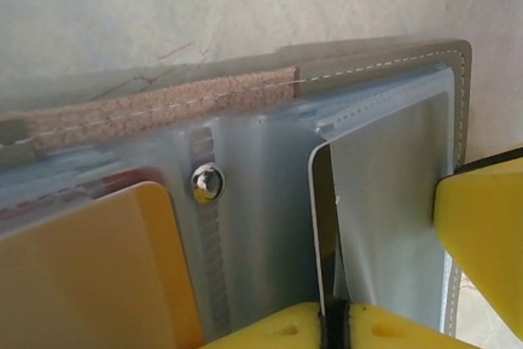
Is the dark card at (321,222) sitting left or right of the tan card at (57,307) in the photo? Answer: right
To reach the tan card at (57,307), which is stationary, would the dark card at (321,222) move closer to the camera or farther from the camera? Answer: closer
